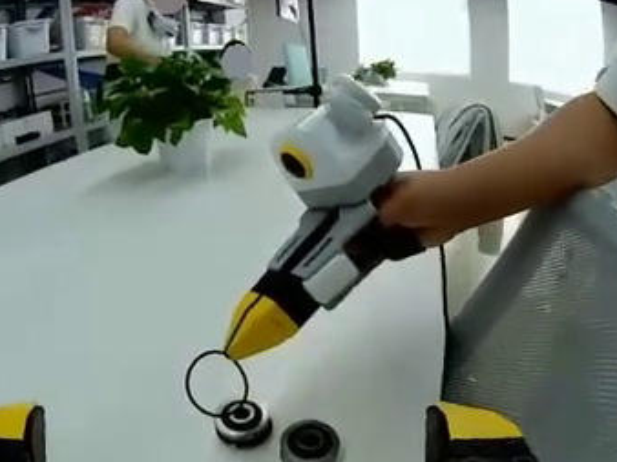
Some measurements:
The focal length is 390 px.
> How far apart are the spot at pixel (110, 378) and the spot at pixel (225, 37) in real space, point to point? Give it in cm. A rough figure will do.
About 439 cm.
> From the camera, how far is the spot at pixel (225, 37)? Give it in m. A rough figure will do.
Estimated at 3.94 m.
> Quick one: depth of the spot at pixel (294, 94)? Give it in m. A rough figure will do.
Around 2.10 m.
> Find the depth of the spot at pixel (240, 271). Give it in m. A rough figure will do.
Approximately 0.49 m.
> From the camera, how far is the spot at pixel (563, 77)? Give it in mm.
I'd say 4561 mm.
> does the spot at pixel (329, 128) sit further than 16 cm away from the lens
Yes
